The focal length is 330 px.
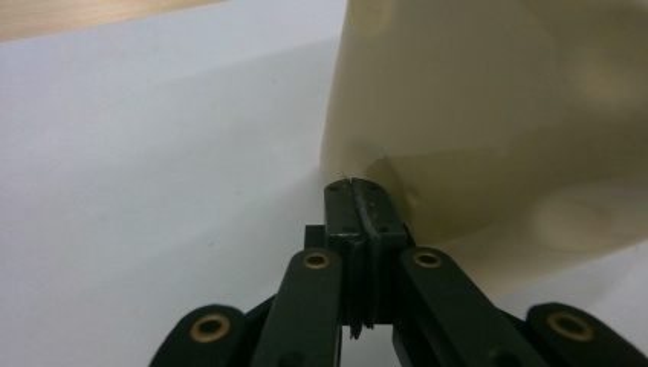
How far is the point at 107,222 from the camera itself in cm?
13.1

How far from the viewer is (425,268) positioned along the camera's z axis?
2.72 inches

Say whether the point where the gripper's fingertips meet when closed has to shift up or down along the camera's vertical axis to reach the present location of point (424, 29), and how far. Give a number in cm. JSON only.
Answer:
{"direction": "up", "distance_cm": 4.0}

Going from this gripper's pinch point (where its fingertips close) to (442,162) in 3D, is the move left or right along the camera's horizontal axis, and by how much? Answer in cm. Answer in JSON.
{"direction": "right", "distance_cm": 2.0}

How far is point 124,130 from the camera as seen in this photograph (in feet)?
0.510

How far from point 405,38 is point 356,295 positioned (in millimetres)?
61

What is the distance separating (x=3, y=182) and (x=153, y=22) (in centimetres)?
12.1

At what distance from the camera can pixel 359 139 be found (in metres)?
0.104

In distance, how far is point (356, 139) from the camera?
0.106m

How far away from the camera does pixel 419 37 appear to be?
72 millimetres

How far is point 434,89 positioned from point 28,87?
0.194 metres

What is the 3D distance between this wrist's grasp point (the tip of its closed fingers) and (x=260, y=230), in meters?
0.045

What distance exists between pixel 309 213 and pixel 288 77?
86mm

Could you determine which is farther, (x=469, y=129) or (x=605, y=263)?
(x=605, y=263)

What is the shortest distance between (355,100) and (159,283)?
96mm

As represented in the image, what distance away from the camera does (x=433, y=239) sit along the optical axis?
0.331 feet

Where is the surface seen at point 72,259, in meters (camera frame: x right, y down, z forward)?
(-0.094, 0.028, 0.122)

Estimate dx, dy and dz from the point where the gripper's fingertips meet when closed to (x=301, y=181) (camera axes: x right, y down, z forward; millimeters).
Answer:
(-20, -9, 39)

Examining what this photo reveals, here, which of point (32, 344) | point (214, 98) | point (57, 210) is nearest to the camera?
point (32, 344)

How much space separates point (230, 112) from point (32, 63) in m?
0.107

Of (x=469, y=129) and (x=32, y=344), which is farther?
(x=32, y=344)

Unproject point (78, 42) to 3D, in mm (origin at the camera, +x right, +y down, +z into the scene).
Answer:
(-137, -79, 184)

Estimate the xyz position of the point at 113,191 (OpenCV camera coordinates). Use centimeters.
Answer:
(-8.8, 0.3, 13.9)

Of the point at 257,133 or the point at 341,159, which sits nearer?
the point at 341,159

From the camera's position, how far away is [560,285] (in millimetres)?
135

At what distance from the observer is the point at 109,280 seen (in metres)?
0.120

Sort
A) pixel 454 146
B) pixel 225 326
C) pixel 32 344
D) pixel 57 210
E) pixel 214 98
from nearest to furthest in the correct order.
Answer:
1. pixel 225 326
2. pixel 454 146
3. pixel 32 344
4. pixel 57 210
5. pixel 214 98
